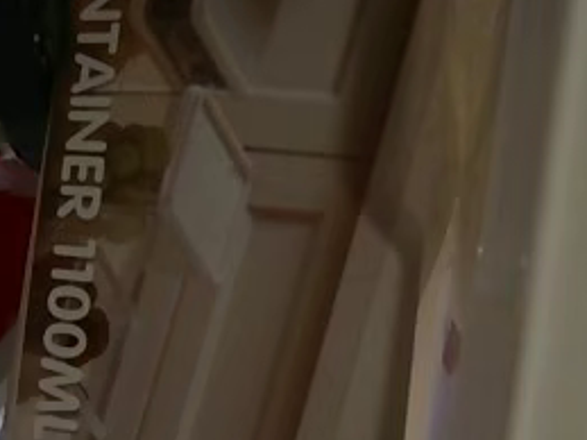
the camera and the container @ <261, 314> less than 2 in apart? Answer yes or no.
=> no
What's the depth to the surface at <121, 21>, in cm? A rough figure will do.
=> 8 cm.
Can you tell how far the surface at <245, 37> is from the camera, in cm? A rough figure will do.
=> 9 cm from the camera.
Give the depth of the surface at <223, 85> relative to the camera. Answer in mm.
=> Close to 87 mm.
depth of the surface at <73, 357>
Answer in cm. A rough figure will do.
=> Close to 9 cm.
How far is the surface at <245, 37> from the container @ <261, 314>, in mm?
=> 27 mm
